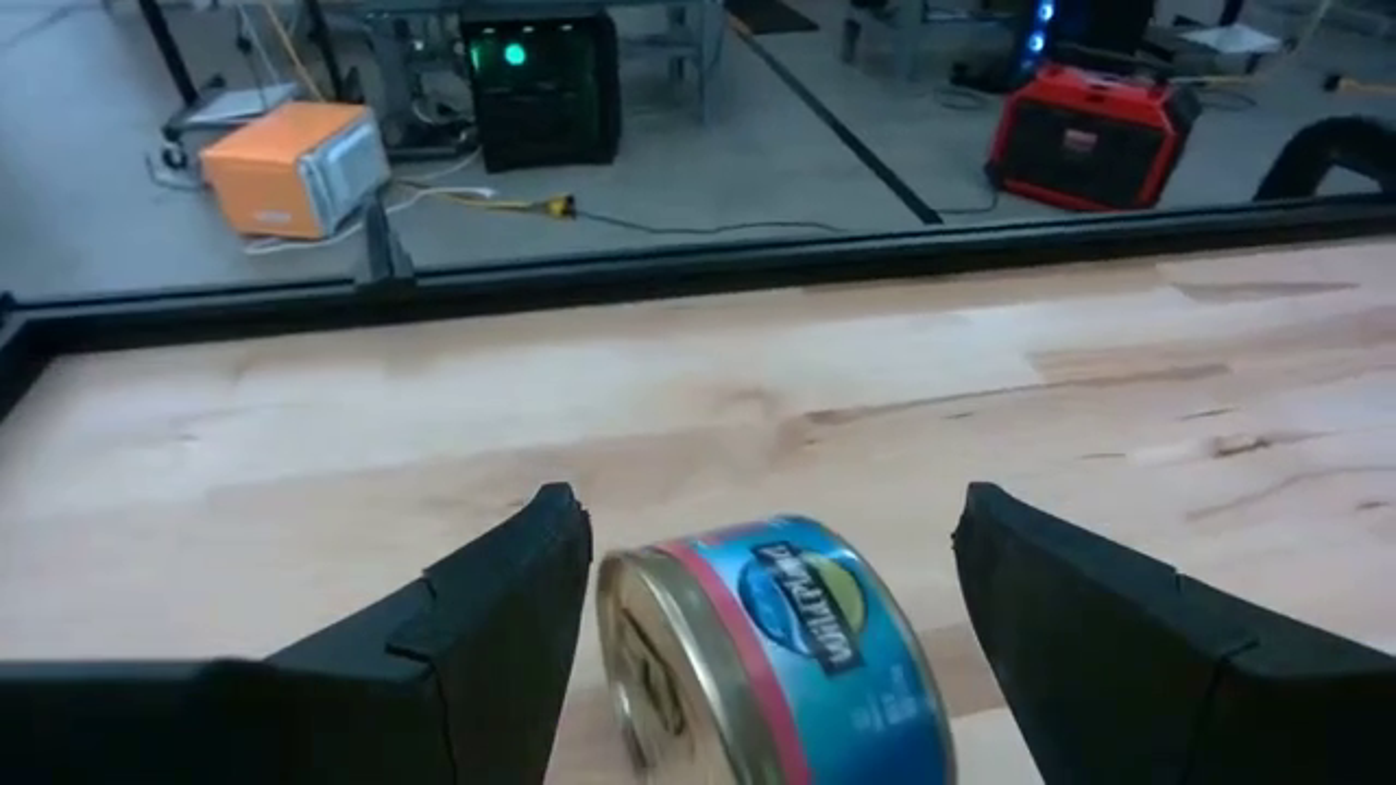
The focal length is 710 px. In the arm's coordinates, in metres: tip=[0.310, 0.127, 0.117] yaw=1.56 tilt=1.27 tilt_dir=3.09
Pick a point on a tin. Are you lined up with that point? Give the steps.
Tin: pixel (775, 657)
Going straight down, the gripper lands at: (742, 628)
Gap right in the picture ≈ 0.006 m
Gap up in the picture ≈ -0.005 m
Picture right, in the arm's axes = (cos(yaw), sin(yaw)) = (cos(1.56), sin(1.56)) = (0.011, 1.000)
Picture up, in the arm's axes = (-sin(yaw), cos(yaw)) = (-1.000, 0.011)
Move = gap right × picture right + gap up × picture up = 0.006 × (0.011, 1.000) + (-0.005) × (-1.000, 0.011) = (0.005, 0.006) m
Target = tip + move = (0.310, 0.127) + (0.005, 0.006) = (0.315, 0.133) m
Length of the move = √(0.005² + 0.006²) = 0.008 m
Lined up (within 0.02 m)? 0.008 < 0.02, so yes
